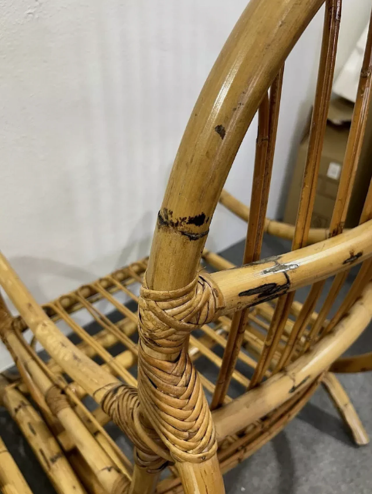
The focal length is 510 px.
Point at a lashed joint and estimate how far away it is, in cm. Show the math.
Location: (177, 367)
Edge pixels: (172, 290), (180, 461)
Size in pixels = sqrt((180 - 172)**2 + (461 - 290)**2) = 171 px
Actual size ~ 11.4 cm
Depth = focal length * actual size / size in pixels = 510 * 11.4 / 171 = 34.0 cm
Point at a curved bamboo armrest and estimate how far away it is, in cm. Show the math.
Location: (270, 223)
Edge pixels: (218, 200), (346, 230)
Size in pixels = sqrt((346 - 218)**2 + (230 - 200)**2) = 131 px
Actual size ~ 19.9 cm
Depth = focal length * actual size / size in pixels = 510 * 19.9 / 131 = 77.5 cm
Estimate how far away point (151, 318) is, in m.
0.321
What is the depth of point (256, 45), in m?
0.285
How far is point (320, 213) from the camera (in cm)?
114.2
